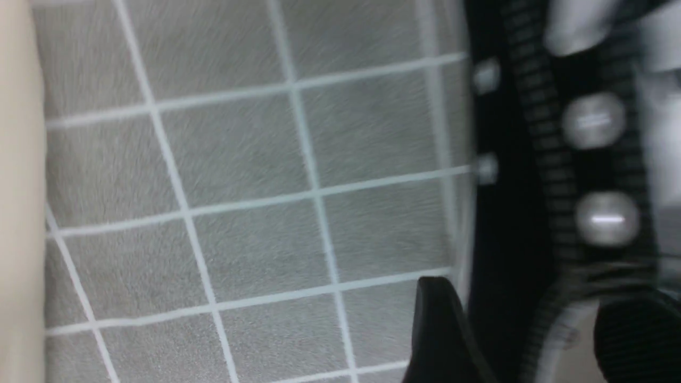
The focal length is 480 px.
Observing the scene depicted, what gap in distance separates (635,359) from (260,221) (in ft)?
0.381

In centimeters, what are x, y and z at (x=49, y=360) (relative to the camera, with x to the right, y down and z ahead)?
(-11.0, 6.1, 18.1)

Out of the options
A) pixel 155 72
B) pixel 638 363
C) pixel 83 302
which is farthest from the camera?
pixel 83 302

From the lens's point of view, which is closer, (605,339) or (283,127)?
(605,339)

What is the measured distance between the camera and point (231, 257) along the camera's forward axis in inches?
6.81

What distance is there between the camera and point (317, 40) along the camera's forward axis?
0.153 meters

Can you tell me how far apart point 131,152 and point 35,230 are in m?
0.040

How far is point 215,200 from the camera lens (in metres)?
0.166

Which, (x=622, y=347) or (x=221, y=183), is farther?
(x=221, y=183)

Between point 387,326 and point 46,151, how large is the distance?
0.439 ft

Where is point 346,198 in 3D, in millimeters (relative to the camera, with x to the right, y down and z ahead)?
(1, 0, 169)

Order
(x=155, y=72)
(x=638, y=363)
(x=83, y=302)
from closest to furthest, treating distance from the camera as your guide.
1. (x=638, y=363)
2. (x=155, y=72)
3. (x=83, y=302)

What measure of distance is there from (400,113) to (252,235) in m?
0.067

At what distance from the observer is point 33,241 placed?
0.524 ft

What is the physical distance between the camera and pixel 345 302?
18.1 cm

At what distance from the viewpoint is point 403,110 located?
161 millimetres

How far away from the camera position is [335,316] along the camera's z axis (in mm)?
182

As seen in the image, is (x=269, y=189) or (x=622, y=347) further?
(x=269, y=189)

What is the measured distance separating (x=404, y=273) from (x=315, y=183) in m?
0.048

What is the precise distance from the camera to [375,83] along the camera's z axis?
158mm

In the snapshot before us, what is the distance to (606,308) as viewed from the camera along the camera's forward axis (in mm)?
112

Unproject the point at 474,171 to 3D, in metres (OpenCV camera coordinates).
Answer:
(0.046, -0.009, 0.167)

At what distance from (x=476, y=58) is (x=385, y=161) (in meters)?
0.044
